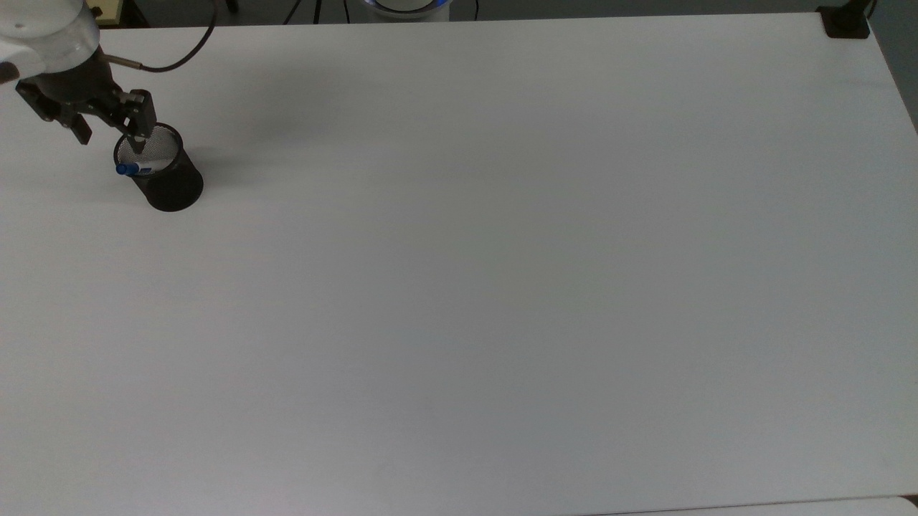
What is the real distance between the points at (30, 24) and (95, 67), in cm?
8.9
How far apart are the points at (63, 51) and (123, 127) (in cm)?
14.7
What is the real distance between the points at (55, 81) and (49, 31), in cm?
7.3
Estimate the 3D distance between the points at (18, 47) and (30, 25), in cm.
3.0
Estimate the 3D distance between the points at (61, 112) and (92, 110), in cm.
4.4
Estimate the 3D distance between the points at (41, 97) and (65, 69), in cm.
11.7
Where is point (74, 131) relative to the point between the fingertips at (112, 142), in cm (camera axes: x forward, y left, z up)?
-3.2, 2.8, 0.7
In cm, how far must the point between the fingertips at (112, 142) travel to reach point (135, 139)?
4.7
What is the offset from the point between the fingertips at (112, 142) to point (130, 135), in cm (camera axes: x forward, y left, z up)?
-4.2, -4.3, 0.1
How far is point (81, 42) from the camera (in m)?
0.621
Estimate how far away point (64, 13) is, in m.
0.589
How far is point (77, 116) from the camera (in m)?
0.770
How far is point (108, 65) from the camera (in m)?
0.689
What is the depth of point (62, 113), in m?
0.730
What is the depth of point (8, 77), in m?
0.608
